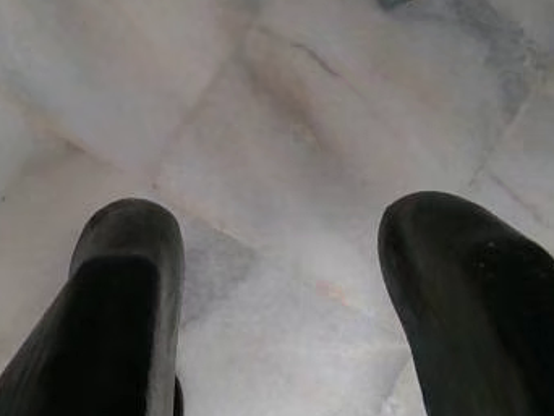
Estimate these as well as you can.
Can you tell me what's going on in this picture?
The camera is looking down at a pale, marble-like floor with grey and brownish veining. Two dark, rounded gripper fingers reach in from the bottom left and bottom right. Nothing is being held between them.
What's the depth to the point at (x=490, y=135)? Answer in inches. Leave out the unit.
28.4
Calculate the distance from the tiled floor at (x=203, y=55) to the point at (x=478, y=60). Answer in inches. Leave out the unit.
11.5
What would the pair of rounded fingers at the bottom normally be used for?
Grasping and picking things up
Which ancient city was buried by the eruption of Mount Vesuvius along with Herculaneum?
Pompeii
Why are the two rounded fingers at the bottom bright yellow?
They aren't yellow; both of them are black.
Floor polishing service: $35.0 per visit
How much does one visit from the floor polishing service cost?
One visit costs $35.0.
